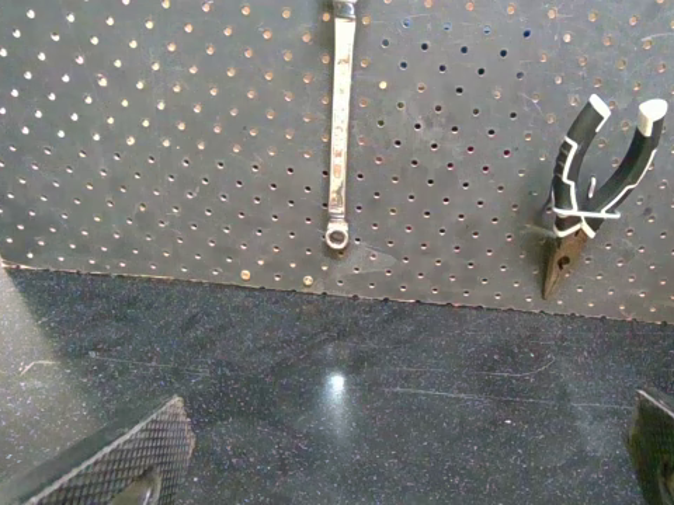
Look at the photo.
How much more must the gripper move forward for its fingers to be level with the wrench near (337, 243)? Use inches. About 10.0 inches
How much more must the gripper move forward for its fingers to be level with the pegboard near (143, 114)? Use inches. About 10.0 inches
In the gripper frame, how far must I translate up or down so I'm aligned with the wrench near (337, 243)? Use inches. 3.2 inches down
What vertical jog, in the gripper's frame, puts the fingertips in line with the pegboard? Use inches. 0.7 inches up
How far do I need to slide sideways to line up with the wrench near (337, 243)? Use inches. 2.5 inches to the left
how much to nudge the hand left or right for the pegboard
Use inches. 7.9 inches to the left
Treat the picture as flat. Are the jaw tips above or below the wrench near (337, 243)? Below
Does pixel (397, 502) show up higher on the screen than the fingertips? No
